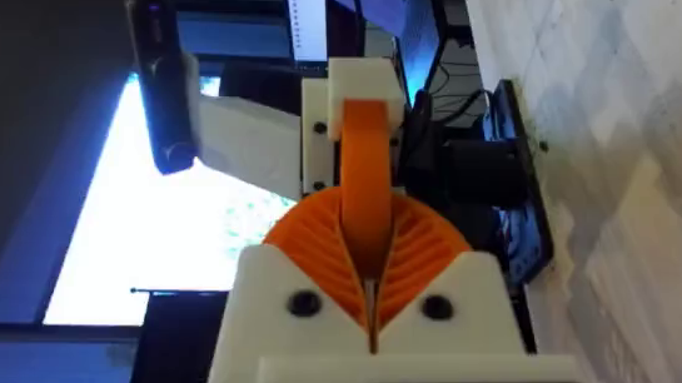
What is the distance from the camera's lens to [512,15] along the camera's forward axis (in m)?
0.462

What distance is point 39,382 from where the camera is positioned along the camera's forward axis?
2.161 metres

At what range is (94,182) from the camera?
280.4cm

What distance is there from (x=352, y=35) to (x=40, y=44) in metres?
2.530

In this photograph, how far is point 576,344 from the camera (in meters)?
0.319

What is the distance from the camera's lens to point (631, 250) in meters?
0.261

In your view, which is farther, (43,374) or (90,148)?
(90,148)

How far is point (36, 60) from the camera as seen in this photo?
10.638ft

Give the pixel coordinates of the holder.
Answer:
(353,98)

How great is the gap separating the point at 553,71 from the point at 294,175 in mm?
230

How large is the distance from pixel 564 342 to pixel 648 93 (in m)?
0.189

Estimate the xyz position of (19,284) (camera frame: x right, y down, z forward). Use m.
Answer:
(-1.630, 0.474, 2.419)

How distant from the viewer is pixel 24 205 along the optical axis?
265.8 cm

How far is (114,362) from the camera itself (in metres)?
2.243

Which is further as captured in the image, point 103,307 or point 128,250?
point 128,250

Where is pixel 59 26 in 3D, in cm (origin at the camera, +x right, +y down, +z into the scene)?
(-206.4, -121.3, 345.4)

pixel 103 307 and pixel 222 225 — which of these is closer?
pixel 103 307

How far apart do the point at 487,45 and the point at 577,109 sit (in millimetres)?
243
